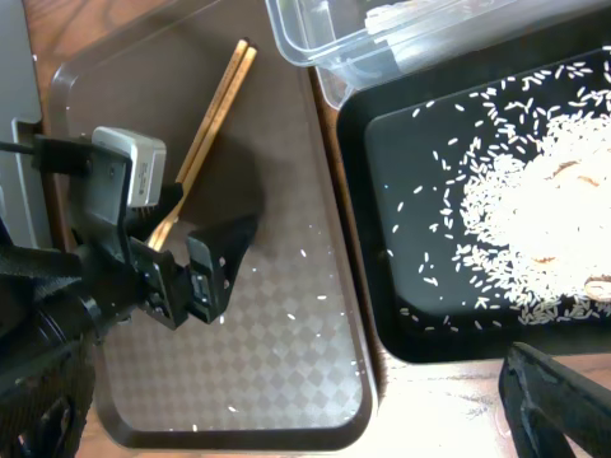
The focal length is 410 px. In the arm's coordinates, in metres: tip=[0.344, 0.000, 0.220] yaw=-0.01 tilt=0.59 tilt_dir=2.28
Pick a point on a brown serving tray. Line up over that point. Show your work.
Brown serving tray: pixel (308, 407)
Spot straight below the gripper: (419, 277)
Gap right in the picture ≈ -0.087 m
Gap up in the picture ≈ -0.112 m
Picture right, in the arm's axes = (cos(yaw), sin(yaw)) = (cos(-0.01), sin(-0.01)) = (1.000, -0.010)
Picture up, in the arm's axes = (-sin(yaw), cos(yaw)) = (0.010, 1.000)
Move = gap right · picture right + gap up · picture up = -0.087 · (1.000, -0.010) + (-0.112) · (0.010, 1.000) = (-0.088, -0.111) m
Target = tip + move = (0.344, 0.000) + (-0.088, -0.111) = (0.256, -0.111) m
Length of the move = √((-0.088)² + (-0.111)²) = 0.142 m
Lined up before moving (within 0.02 m)? 0.142 ≥ 0.02, so no
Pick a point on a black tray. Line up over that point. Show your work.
Black tray: pixel (397, 319)
Spot straight below the gripper: (419, 277)
Gap right in the picture ≈ -0.016 m
Gap up in the picture ≈ -0.033 m
Picture right, in the arm's axes = (cos(yaw), sin(yaw)) = (cos(-0.01), sin(-0.01)) = (1.000, -0.010)
Picture up, in the arm's axes = (-sin(yaw), cos(yaw)) = (0.010, 1.000)
Move = gap right · picture right + gap up · picture up = -0.016 · (1.000, -0.010) + (-0.033) · (0.010, 1.000) = (-0.016, -0.033) m
Target = tip + move = (0.344, 0.000) + (-0.016, -0.033) = (0.328, -0.033) m
Length of the move = √((-0.016)² + (-0.033)²) = 0.037 m
Lined up before moving (within 0.02 m)? 0.037 ≥ 0.02, so no
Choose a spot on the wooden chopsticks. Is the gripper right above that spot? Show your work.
Wooden chopsticks: pixel (217, 104)
Spot straight below the gripper: (419, 277)
Gap right in the picture ≈ -0.172 m
Gap up in the picture ≈ 0.146 m
Picture right, in the arm's axes = (cos(yaw), sin(yaw)) = (cos(-0.01), sin(-0.01)) = (1.000, -0.010)
Picture up, in the arm's axes = (-sin(yaw), cos(yaw)) = (0.010, 1.000)
Move = gap right · picture right + gap up · picture up = -0.172 · (1.000, -0.010) + 0.146 · (0.010, 1.000) = (-0.171, 0.148) m
Target = tip + move = (0.344, 0.000) + (-0.171, 0.148) = (0.173, 0.148) m
Length of the move = √((-0.171)² + 0.148²) = 0.226 m
Lined up (within 0.02 m)? 0.226 ≥ 0.02, so no
